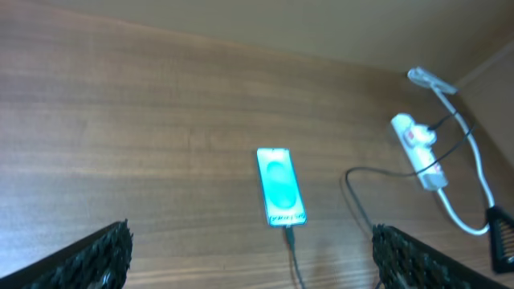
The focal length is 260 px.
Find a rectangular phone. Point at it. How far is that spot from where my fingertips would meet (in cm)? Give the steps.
Where the fingertips would meet: at (254, 237), depth ~ 9.5 cm
Rectangular phone: at (286, 213), depth ~ 43.8 cm
Ahead = object depth - fingertip depth = 43.8 - 9.5 = 34.3 cm
Right of the fingertips ~ 4.9 cm
Down from the fingertips ~ 8.2 cm
Total distance = sqrt(ahead**2 + right**2 + down**2) = sqrt(34.3**2 + 4.9**2 + 8.2**2) = 35.6 cm
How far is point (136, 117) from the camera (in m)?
0.450
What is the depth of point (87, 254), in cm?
7.2
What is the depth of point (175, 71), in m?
0.539
